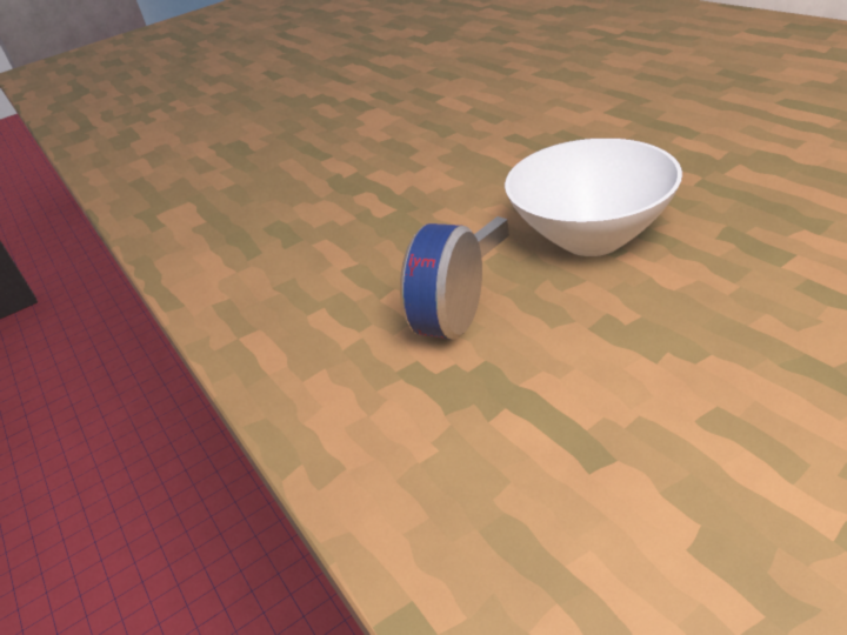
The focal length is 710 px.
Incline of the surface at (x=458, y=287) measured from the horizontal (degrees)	90°
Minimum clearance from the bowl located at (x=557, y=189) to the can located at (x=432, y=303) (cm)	4.7 cm
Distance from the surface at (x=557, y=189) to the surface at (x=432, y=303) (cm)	21.1 cm
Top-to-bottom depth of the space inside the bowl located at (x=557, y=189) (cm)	5.9 cm
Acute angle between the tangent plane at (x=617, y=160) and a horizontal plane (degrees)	60°
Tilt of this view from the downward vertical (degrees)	53°
